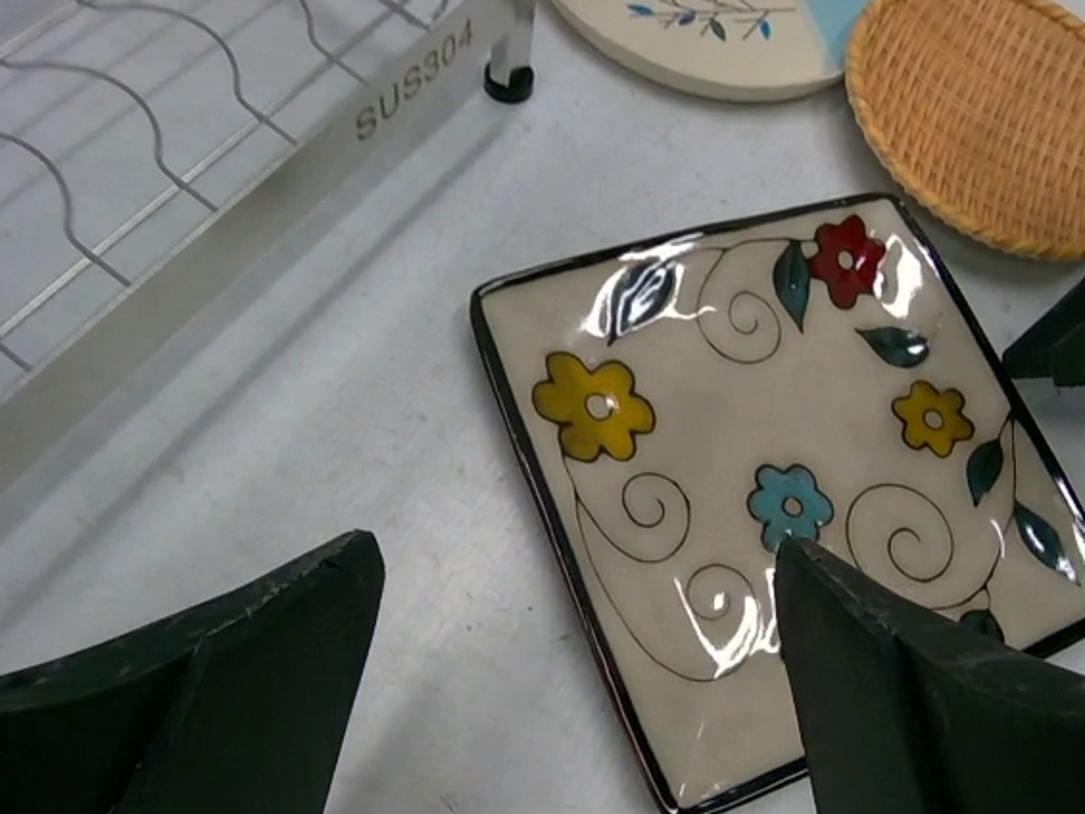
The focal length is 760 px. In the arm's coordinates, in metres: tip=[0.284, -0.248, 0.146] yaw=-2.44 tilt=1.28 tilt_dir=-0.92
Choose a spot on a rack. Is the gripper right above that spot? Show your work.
Rack: pixel (177, 129)
Spot straight below the gripper: (522, 651)
Gap right in the picture ≈ -0.156 m
Gap up in the picture ≈ 0.207 m
Picture right, in the arm's axes = (cos(yaw), sin(yaw)) = (cos(-2.44), sin(-2.44)) = (-0.764, -0.645)
Picture up, in the arm's axes = (-sin(yaw), cos(yaw)) = (0.645, -0.764)
Move = gap right × picture right + gap up × picture up = -0.156 × (-0.764, -0.645) + 0.207 × (0.645, -0.764) = (0.253, -0.058) m
New position = tip + move = (0.284, -0.248) + (0.253, -0.058) = (0.537, -0.306) m
Distance to move = √(0.253² + (-0.058)²) = 0.260 m
Lined up (within 0.02 m)? 0.260 ≥ 0.02, so no
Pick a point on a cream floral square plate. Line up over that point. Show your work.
Cream floral square plate: pixel (719, 392)
Spot straight below the gripper: (522, 651)
Gap right in the picture ≈ 0.074 m
Gap up in the picture ≈ 0.105 m
Picture right, in the arm's axes = (cos(yaw), sin(yaw)) = (cos(-2.44), sin(-2.44)) = (-0.764, -0.645)
Picture up, in the arm's axes = (-sin(yaw), cos(yaw)) = (0.645, -0.764)
Move = gap right × picture right + gap up × picture up = 0.074 × (-0.764, -0.645) + 0.105 × (0.645, -0.764) = (0.011, -0.128) m
New position = tip + move = (0.284, -0.248) + (0.011, -0.128) = (0.295, -0.376) m
Distance to move = √(0.011² + (-0.128)²) = 0.128 m
Lined up already (within 0.02 m)? 0.128 ≥ 0.02, so no
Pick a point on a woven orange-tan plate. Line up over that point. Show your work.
Woven orange-tan plate: pixel (1001, 110)
Spot straight below the gripper: (522, 651)
Gap right in the picture ≈ 0.236 m
Gap up in the picture ≈ 0.286 m
Picture right, in the arm's axes = (cos(yaw), sin(yaw)) = (cos(-2.44), sin(-2.44)) = (-0.764, -0.645)
Picture up, in the arm's axes = (-sin(yaw), cos(yaw)) = (0.645, -0.764)
Move = gap right × picture right + gap up × picture up = 0.236 × (-0.764, -0.645) + 0.286 × (0.645, -0.764) = (0.004, -0.371) m
New position = tip + move = (0.284, -0.248) + (0.004, -0.371) = (0.288, -0.619) m
Distance to move = √(0.004² + (-0.371)²) = 0.371 m
Lined up already (within 0.02 m)? 0.371 ≥ 0.02, so no
